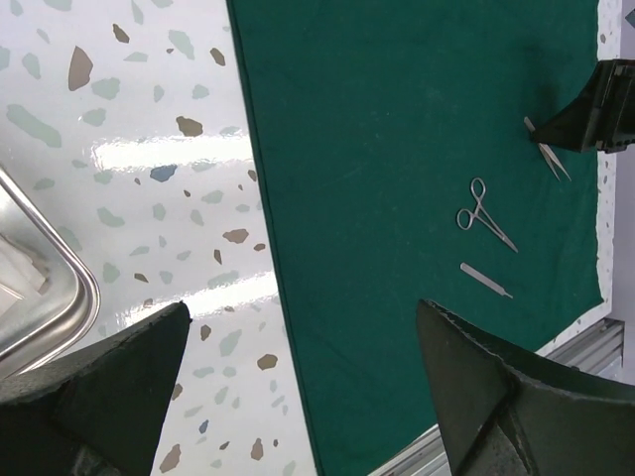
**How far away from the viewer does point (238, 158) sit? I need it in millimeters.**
304mm

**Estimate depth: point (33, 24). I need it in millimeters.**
227mm

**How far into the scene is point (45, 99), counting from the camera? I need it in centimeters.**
23.3cm

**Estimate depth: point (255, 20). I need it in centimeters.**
29.9cm

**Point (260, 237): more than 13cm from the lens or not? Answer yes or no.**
Yes

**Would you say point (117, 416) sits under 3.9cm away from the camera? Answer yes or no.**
No

